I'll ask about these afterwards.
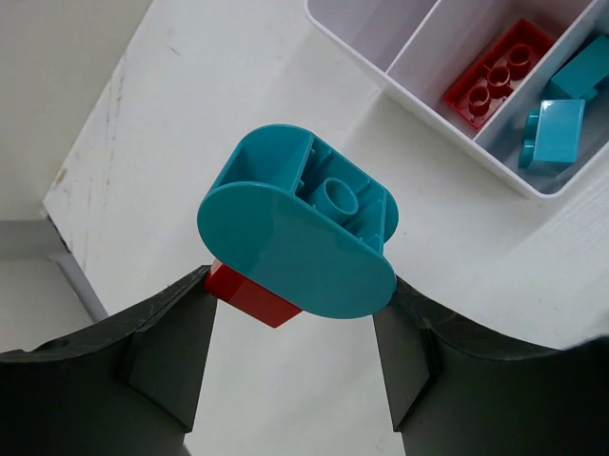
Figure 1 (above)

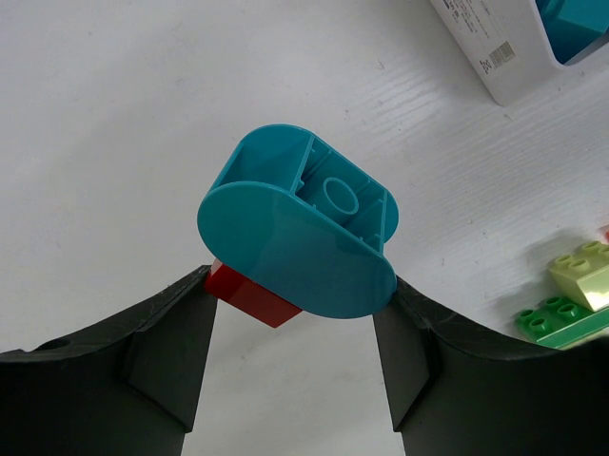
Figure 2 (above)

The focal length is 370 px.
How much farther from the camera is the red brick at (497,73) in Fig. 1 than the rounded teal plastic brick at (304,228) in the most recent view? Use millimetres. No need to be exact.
141 millimetres
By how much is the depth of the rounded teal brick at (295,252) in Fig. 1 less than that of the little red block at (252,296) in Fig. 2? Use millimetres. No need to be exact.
23 millimetres
